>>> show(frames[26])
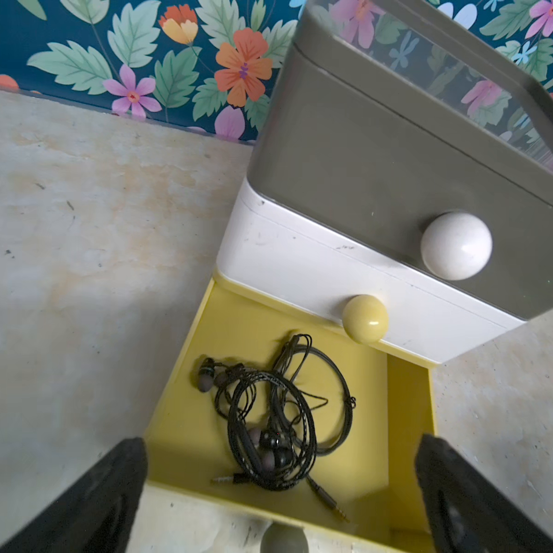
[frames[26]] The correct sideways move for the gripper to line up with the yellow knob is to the right.
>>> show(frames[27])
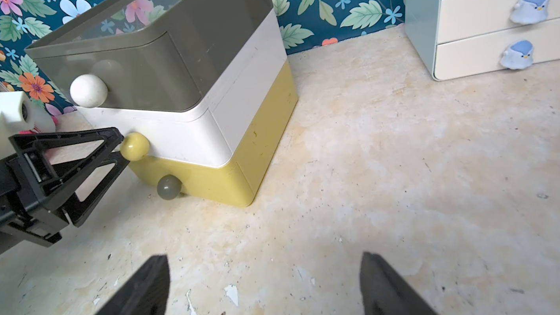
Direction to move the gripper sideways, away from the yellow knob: right.
